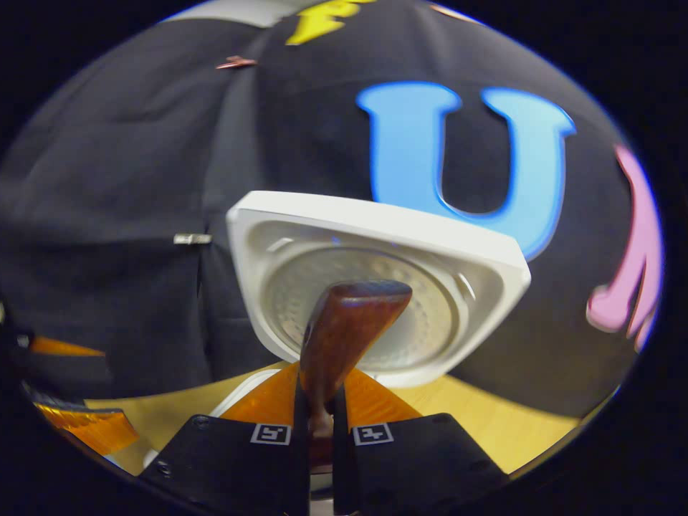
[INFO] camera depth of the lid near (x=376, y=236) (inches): 5.6
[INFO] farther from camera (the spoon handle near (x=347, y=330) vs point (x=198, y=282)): point (x=198, y=282)
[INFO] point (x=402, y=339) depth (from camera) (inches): 8.0
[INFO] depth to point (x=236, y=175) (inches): 21.8
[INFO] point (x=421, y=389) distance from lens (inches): 17.2
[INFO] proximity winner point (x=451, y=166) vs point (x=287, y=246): point (x=287, y=246)
